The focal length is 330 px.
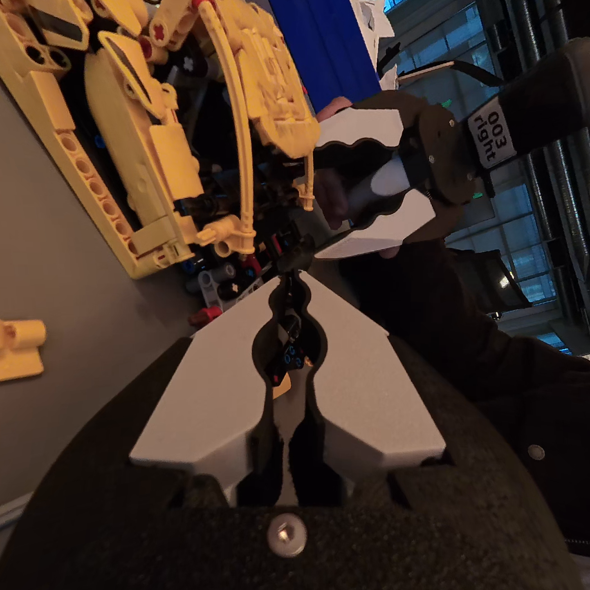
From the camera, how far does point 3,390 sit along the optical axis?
8.6 centimetres

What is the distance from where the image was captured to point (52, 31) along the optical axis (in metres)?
0.103

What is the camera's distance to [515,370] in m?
0.379

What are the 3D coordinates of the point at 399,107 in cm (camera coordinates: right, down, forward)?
(7.0, -12.4, 22.3)

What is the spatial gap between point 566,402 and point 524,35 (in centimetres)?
626.0

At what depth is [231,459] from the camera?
0.066 m

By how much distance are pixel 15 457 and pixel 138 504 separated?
53 mm

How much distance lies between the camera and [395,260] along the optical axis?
366 mm

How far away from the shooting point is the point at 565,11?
12.809ft

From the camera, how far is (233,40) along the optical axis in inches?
4.48

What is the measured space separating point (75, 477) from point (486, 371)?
427 mm

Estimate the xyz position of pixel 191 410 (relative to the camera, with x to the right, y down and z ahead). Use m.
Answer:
(-0.023, 0.026, 0.073)

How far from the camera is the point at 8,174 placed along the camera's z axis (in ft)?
0.345

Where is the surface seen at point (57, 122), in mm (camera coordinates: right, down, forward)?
(-80, -58, 113)

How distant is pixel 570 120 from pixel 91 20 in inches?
8.87

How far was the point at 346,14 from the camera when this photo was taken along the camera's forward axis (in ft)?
1.550

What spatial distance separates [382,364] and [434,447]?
24mm

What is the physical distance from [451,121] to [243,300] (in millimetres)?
225
